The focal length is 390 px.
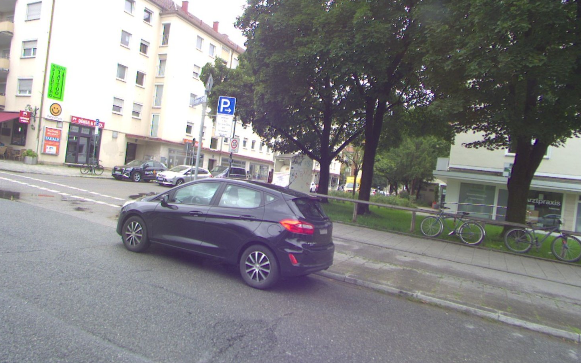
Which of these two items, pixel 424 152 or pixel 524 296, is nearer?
pixel 524 296

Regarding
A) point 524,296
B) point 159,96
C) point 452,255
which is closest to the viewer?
point 524,296

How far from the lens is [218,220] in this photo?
5858 mm

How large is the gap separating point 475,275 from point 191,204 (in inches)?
231

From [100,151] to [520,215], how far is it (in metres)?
29.0

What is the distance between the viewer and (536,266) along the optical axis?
32.8ft

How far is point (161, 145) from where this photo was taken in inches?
1360

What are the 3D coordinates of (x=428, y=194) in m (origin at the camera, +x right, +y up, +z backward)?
(17.63, -1.56, -52.37)

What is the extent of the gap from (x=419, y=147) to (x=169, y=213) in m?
37.7

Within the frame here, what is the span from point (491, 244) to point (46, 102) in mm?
28009

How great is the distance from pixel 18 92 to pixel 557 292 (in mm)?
33465

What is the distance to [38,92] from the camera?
87.5ft

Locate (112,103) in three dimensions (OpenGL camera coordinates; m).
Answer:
(-14.73, 6.21, -31.33)

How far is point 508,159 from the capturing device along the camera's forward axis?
24914 millimetres

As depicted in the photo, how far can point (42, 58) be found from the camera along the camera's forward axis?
87.3ft

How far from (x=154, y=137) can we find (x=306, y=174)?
23.1 metres

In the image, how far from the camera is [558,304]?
274 inches

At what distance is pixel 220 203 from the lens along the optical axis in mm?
6010

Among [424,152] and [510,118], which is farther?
[424,152]

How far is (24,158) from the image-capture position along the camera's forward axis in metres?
27.1

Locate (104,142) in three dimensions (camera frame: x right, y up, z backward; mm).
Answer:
(-15250, 3058, -31071)

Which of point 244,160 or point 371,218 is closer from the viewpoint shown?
point 371,218

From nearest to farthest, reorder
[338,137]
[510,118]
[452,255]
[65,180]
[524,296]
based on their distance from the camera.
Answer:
1. [524,296]
2. [452,255]
3. [510,118]
4. [65,180]
5. [338,137]
